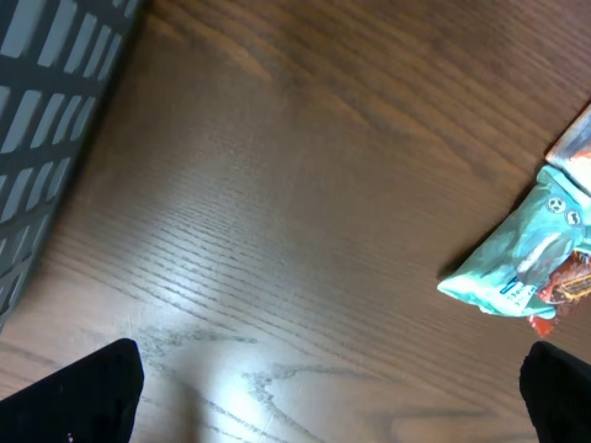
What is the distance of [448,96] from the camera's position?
0.925ft

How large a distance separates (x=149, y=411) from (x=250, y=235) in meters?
0.163

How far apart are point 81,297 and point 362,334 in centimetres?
21.1

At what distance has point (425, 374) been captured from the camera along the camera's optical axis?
0.327m

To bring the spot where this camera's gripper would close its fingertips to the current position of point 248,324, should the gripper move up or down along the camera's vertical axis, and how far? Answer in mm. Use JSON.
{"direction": "down", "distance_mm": 45}

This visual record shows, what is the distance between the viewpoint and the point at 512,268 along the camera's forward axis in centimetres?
27.1

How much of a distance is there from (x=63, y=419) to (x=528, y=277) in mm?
285

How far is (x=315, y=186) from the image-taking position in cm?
29.1

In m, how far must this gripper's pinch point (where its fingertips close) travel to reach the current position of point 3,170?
0.164

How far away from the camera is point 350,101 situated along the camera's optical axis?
28.0 cm

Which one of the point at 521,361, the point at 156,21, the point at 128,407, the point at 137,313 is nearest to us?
the point at 128,407

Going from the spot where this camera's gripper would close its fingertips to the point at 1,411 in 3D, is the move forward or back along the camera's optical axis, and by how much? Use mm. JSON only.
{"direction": "back", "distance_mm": 27}

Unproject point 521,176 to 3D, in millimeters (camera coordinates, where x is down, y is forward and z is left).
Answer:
(-35, 296, -176)

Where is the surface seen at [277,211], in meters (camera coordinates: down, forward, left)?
(-0.008, 0.294, 0.012)

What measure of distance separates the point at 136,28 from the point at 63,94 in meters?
0.086

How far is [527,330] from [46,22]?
376 mm

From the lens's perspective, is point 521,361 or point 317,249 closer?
point 317,249

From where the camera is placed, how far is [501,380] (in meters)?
0.332

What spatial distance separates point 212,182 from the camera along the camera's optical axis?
287 millimetres

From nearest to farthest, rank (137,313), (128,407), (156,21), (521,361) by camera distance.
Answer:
1. (128,407)
2. (156,21)
3. (137,313)
4. (521,361)

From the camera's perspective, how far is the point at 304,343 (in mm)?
316

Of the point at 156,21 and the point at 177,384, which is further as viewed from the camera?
the point at 177,384

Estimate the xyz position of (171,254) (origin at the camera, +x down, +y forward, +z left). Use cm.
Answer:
(2.4, 29.6, 8.8)

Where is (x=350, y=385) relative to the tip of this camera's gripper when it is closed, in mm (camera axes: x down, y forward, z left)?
(102, 231, -38)

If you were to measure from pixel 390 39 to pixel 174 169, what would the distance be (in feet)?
0.574

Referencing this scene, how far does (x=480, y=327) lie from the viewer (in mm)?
321

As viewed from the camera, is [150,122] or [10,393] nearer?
[150,122]
